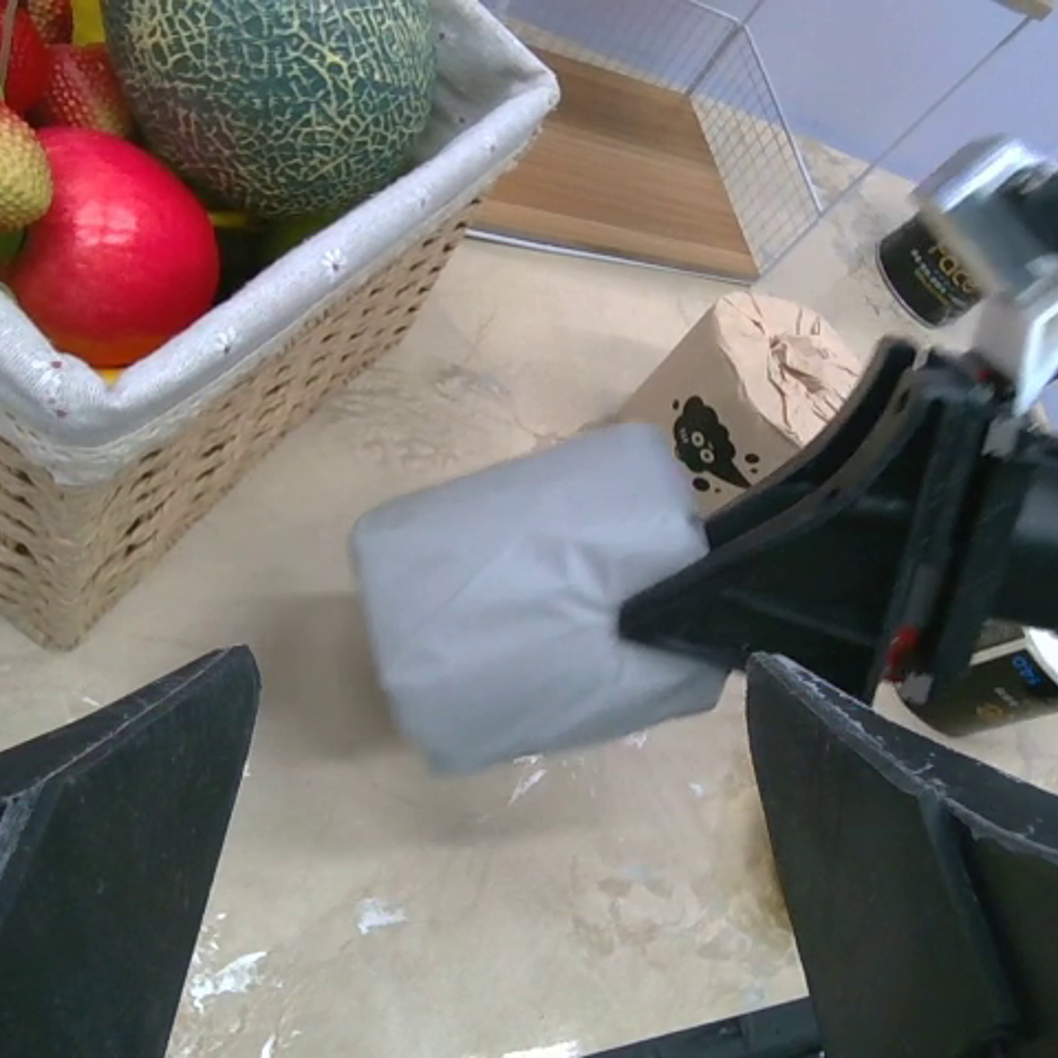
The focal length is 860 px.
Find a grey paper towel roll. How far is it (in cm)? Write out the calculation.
Pixel: (499, 571)
Edge pixels: (373, 647), (694, 559)
Size in the image = √((694 - 373)² + (647 - 559)²) = 333 px
Physical size ≈ 10.8 cm
Distance = focal length × physical size / size in the image = 860 × 10.8 / 333 = 27.9 cm
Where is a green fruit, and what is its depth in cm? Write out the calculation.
Pixel: (289, 109)
Edge pixels: (133, 109), (430, 109)
Size in the image = 430 - 133 = 297 px
Physical size ≈ 10.2 cm
Distance = focal length × physical size / size in the image = 860 × 10.2 / 297 = 29.5 cm
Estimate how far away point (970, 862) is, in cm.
7.4
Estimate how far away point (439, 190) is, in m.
0.291
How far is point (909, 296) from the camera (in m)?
0.773
